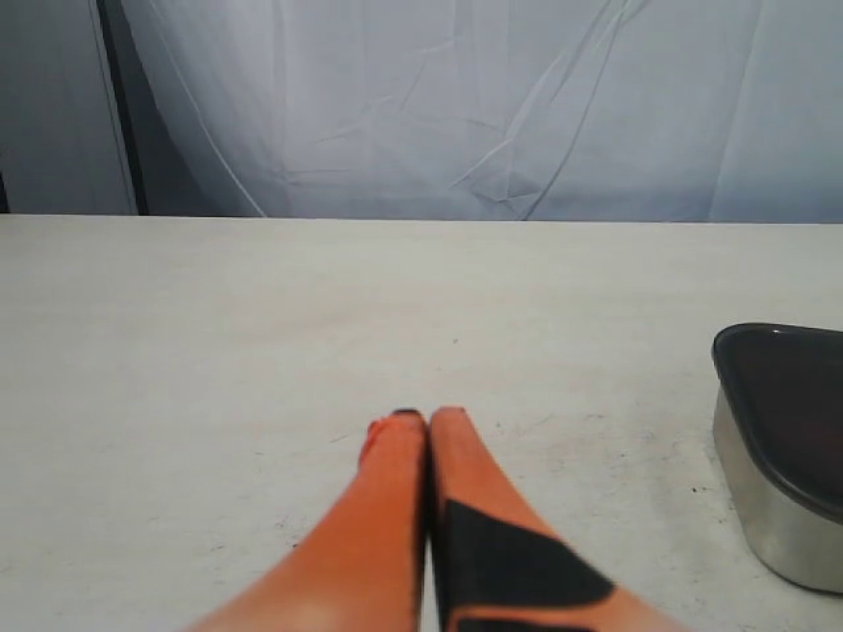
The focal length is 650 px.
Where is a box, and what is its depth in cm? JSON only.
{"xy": [784, 527], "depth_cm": 31.4}
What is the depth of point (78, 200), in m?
0.809
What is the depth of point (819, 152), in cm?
75.0
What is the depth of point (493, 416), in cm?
42.5
